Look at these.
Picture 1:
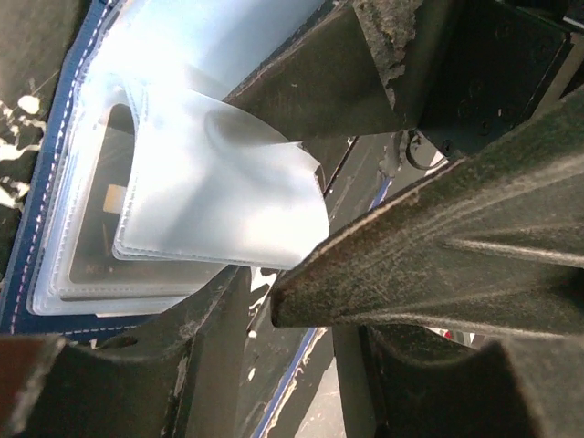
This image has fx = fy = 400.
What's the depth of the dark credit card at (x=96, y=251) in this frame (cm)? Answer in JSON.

{"value_cm": 13.0}

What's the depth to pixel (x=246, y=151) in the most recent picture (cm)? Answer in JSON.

{"value_cm": 12.6}

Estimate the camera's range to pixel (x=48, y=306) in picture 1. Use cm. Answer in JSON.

{"value_cm": 12.2}

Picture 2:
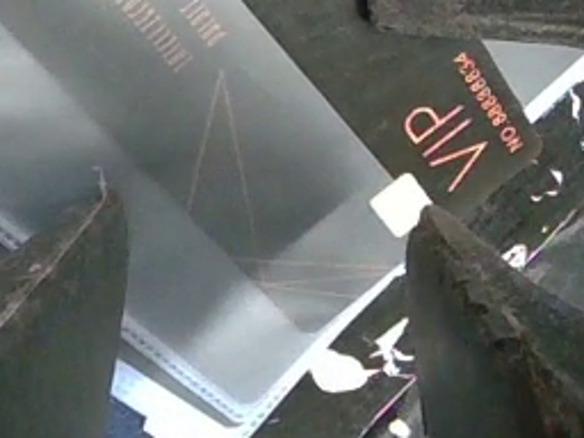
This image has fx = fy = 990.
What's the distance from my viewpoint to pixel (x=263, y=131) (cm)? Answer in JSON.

{"value_cm": 15.2}

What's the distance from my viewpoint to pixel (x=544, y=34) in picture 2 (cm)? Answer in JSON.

{"value_cm": 13.7}

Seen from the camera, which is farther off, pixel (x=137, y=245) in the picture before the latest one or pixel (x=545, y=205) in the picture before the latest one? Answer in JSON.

{"value": "pixel (x=137, y=245) in the picture before the latest one"}

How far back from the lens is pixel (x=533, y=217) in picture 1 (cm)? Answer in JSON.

{"value_cm": 7.4}

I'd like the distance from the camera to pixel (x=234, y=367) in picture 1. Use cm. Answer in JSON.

{"value_cm": 11.9}

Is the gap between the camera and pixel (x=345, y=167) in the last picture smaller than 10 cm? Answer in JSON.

{"value": false}

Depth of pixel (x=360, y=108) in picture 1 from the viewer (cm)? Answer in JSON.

{"value_cm": 13.6}

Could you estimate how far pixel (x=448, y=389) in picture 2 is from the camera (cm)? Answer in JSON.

{"value_cm": 11.2}

